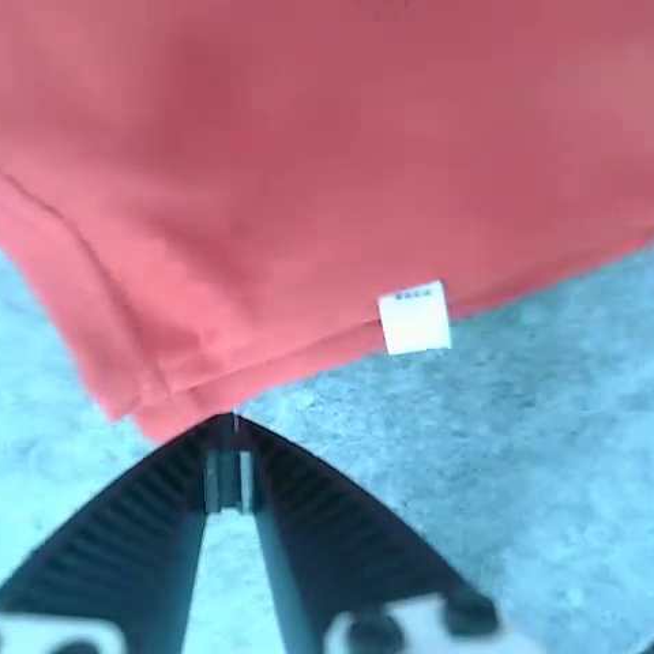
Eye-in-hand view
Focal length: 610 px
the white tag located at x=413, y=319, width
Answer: 1.7 cm
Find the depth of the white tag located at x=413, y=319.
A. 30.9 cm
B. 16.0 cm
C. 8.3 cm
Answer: B. 16.0 cm
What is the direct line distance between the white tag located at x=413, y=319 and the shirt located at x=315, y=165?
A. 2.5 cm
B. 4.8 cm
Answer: B. 4.8 cm
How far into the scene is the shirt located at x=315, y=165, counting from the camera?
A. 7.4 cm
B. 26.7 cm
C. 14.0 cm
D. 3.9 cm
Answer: C. 14.0 cm
